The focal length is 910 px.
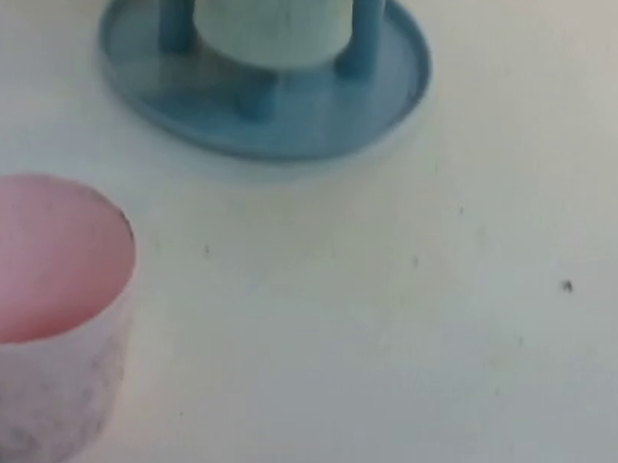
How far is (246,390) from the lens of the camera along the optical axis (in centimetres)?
36.3

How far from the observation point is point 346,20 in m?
0.444

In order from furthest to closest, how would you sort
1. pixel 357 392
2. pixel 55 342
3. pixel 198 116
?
1. pixel 198 116
2. pixel 357 392
3. pixel 55 342

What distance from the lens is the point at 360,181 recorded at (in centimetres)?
45.2

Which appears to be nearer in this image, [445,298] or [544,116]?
[445,298]

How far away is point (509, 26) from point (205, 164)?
221 mm

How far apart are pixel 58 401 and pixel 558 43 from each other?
380mm

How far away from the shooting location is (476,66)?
1.724 ft

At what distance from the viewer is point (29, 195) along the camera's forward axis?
1.051ft

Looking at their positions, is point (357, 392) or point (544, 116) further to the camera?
point (544, 116)

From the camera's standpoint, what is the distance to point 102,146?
449mm

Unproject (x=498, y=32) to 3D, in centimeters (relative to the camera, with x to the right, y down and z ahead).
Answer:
(11.4, -11.9, 54.9)

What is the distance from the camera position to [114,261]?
32.0cm

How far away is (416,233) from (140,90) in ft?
0.536

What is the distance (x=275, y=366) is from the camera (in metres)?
0.372

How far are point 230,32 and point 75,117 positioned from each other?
0.306 feet

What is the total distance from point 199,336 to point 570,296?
0.559 ft

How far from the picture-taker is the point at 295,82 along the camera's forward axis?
0.498 meters

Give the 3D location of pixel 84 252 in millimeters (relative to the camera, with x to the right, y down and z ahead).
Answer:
(-80, 8, 329)

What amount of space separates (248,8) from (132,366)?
0.169 metres

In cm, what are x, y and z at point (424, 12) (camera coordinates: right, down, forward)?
(7.0, -13.2, 55.4)

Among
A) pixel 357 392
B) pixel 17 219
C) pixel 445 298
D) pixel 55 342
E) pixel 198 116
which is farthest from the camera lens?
pixel 198 116
